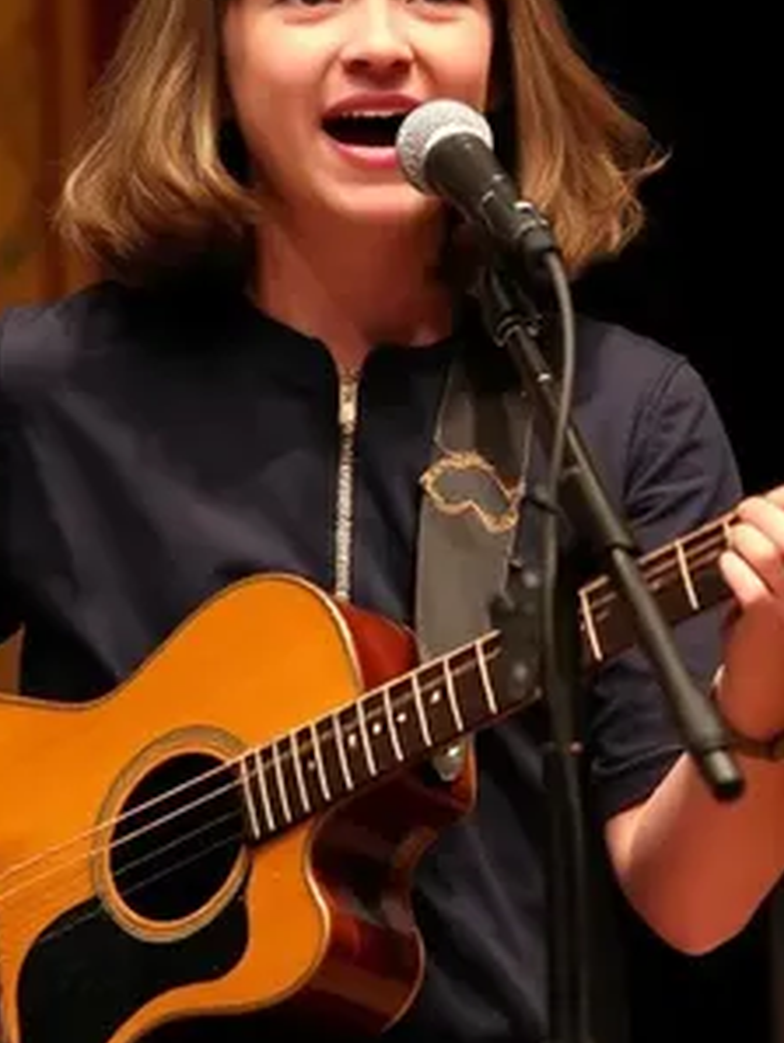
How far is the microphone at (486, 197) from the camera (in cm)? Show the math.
Edges: (427, 102), (530, 274)
Real span across the line of sight ≈ 13.7 cm
Span in pixels = √((530 - 427)² + (274 - 102)²) = 200 px
Focal length ≈ 6850 px
Depth = focal length × real span / span in pixels = 6850 × 13.7 / 200 = 469.2 cm
